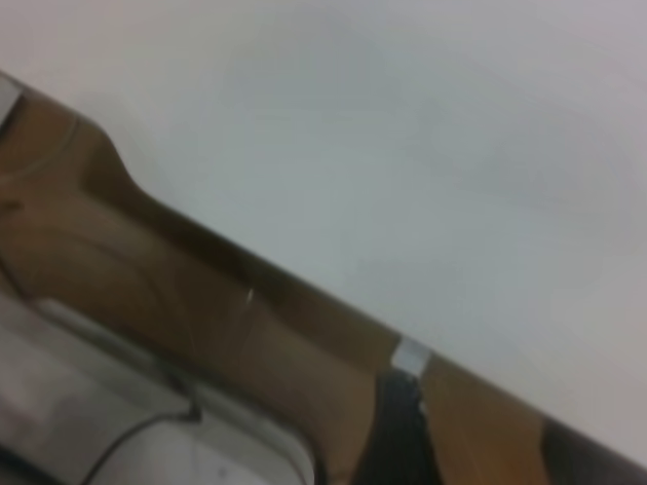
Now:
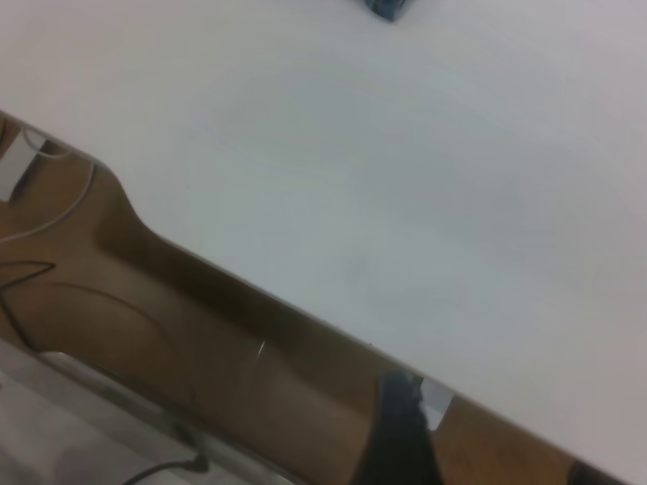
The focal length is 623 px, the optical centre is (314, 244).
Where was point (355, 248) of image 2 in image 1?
[346, 212]
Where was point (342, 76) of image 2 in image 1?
[335, 37]
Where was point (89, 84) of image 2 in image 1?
[78, 40]
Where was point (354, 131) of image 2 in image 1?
[347, 94]
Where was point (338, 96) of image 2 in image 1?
[331, 57]
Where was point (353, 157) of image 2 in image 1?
[345, 121]
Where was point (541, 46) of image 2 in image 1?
[536, 10]
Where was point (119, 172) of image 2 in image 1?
[110, 132]
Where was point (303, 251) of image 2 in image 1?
[294, 215]
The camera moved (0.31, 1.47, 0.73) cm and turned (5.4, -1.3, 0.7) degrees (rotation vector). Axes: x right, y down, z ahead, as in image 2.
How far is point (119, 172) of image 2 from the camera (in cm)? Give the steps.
In image 1: (110, 132)
Lens distortion: small
Without the rotation = (110, 132) rotated by (-5.4, 1.3, -0.7) degrees = (127, 195)
Parallax in y = 195 - 172 = 23 px
Pixels from centre = 195 - 244 = -49 px
Depth = (focal length * move down - pixels from centre * move ahead) / parallax = (623 * 1.47 - (-49) * 0.73) / 23 = (915.81 - (-35.77)) / 23 = 951.58 / 23 = 41.4 cm
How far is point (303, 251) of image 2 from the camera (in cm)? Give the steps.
In image 1: (294, 215)
Lens distortion: small
Without the rotation = (294, 215) rotated by (-5.4, 1.3, -0.7) degrees = (308, 274)
Parallax in y = 274 - 251 = 23 px
Pixels from centre = 274 - 244 = 30 px
Depth = (focal length * move down - pixels from centre * move ahead) / parallax = (623 * 1.47 - 30 * 0.73) / 23 = (915.81 - 21.9) / 23 = 893.91 / 23 = 38.9 cm
